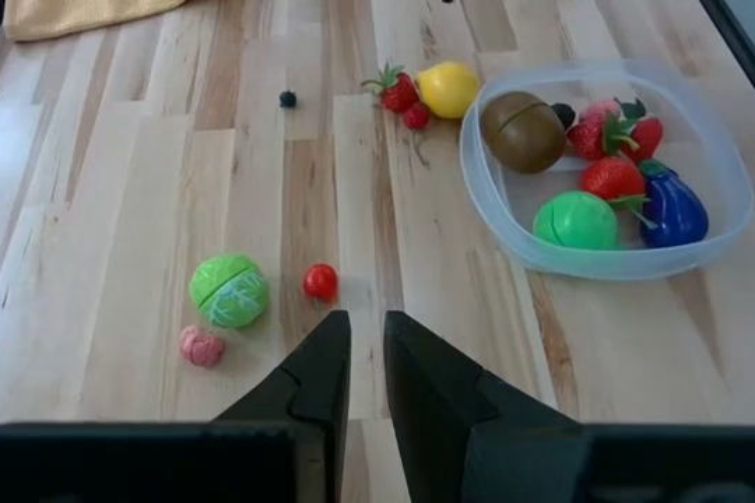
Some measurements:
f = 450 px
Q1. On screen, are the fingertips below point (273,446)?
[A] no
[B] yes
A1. [A]

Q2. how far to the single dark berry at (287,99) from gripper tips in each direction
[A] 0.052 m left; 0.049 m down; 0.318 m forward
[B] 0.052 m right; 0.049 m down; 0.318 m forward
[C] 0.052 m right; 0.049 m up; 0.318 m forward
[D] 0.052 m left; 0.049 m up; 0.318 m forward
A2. [D]

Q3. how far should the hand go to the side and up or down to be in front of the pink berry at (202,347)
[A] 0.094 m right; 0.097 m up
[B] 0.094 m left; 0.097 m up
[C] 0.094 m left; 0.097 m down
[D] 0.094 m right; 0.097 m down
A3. [C]

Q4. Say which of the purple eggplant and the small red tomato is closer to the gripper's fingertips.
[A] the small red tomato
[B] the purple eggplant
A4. [A]

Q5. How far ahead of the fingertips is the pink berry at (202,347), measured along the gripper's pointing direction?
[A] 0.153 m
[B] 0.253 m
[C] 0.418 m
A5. [A]

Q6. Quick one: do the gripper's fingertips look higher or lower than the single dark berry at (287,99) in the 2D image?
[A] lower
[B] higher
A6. [A]

